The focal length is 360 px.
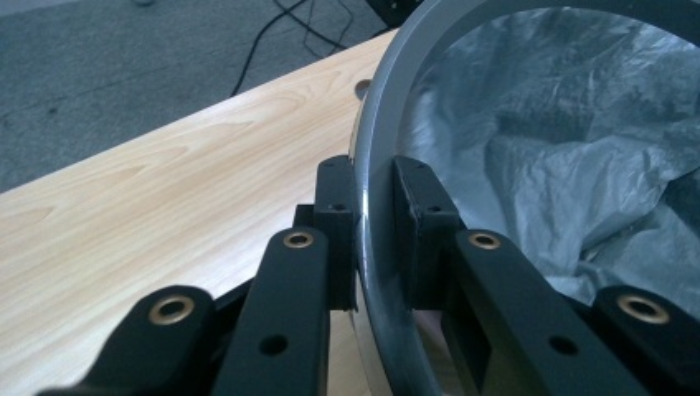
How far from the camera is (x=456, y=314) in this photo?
7.7 centimetres

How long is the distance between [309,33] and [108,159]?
123.0 centimetres

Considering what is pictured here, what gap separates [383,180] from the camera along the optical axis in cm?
10.2

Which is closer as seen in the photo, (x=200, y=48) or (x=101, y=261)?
(x=101, y=261)

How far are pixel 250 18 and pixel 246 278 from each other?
4.423 ft

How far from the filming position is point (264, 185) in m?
0.42

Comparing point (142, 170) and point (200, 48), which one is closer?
point (142, 170)

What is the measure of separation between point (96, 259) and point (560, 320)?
40.9 centimetres

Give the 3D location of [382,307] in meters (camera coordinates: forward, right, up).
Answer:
(0.086, 0.008, -0.026)

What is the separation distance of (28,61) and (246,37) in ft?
2.27

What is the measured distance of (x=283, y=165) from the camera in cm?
43.6

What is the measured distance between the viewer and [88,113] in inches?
43.07

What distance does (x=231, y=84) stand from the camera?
1.25 m

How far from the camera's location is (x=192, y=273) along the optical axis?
0.36 meters

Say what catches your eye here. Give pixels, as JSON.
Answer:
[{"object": "ring", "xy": [375, 205]}]

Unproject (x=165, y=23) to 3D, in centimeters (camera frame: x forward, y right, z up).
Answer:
(131.4, -68.0, 64.4)

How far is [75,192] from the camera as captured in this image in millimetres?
373

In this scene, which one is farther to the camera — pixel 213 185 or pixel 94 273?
pixel 213 185
